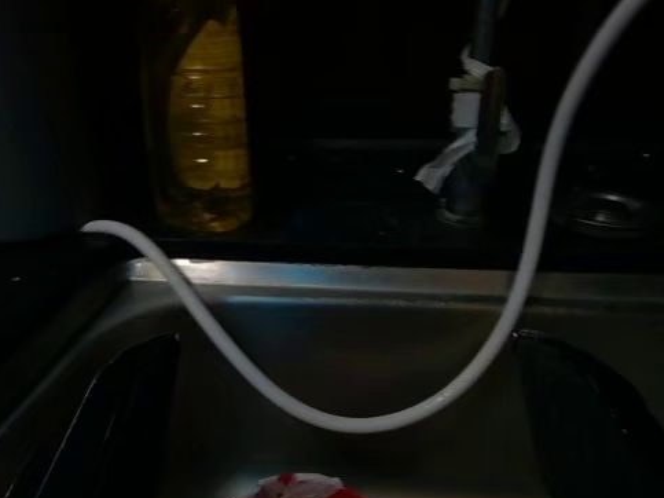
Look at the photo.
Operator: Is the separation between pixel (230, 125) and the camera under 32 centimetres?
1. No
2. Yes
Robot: 1
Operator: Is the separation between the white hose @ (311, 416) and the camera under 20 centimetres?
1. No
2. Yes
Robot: 1
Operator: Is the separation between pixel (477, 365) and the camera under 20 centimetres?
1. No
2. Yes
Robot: 1
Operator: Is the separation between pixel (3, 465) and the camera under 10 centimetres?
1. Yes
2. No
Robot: 2
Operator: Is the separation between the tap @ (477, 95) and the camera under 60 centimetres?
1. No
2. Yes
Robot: 2
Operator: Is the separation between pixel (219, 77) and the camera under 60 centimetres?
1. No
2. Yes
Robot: 2
